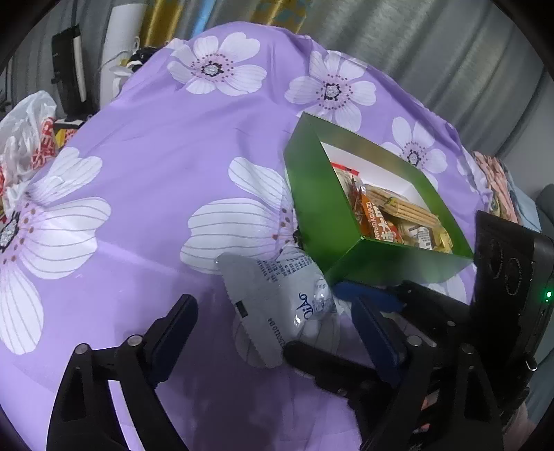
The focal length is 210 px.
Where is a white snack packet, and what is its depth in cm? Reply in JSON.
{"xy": [274, 298], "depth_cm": 11.5}
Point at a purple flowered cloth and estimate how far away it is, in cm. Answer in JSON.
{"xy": [173, 177], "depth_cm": 18.1}
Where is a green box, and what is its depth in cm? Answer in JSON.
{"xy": [345, 254], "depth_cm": 13.7}
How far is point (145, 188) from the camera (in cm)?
16.1
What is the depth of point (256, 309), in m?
0.116
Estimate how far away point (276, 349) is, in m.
0.109
